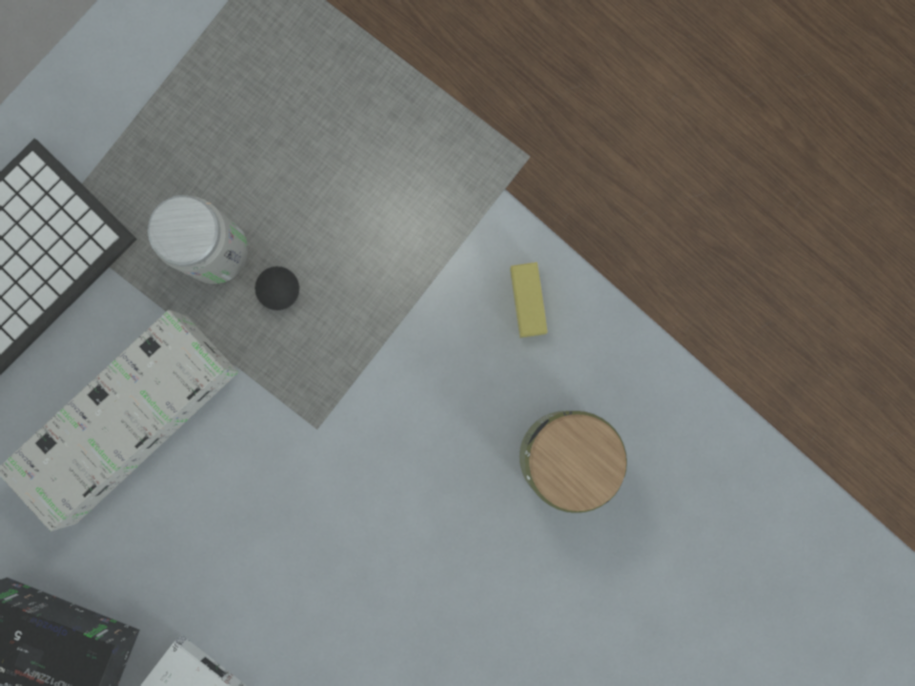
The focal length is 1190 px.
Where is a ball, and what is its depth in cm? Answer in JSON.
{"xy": [276, 288], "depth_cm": 104.5}
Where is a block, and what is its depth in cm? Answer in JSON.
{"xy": [528, 299], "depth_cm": 105.7}
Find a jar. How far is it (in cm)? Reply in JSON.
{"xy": [197, 239], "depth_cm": 95.9}
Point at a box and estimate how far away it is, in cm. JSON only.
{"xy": [116, 421], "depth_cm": 101.1}
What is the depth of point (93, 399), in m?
1.01
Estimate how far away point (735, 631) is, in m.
1.07
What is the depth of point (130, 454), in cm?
100.9
